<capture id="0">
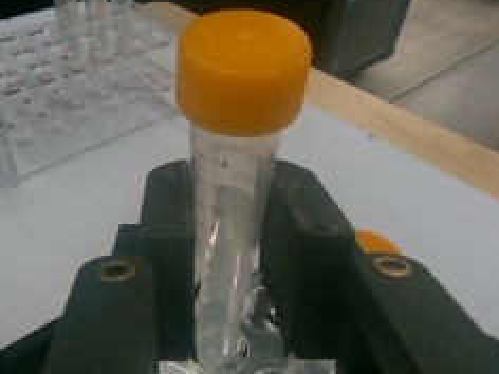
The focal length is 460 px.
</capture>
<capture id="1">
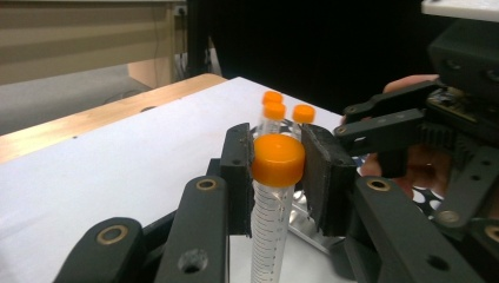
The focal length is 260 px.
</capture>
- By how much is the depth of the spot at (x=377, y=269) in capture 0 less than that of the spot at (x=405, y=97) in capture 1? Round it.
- 0.09 meters
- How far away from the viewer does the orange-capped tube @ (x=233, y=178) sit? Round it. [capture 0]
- around 0.08 meters
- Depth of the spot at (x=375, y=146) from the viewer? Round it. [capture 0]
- around 0.39 meters
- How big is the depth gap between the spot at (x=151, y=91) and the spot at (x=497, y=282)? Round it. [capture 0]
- around 0.09 meters
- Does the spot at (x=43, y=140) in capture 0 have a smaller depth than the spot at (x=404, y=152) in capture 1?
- no
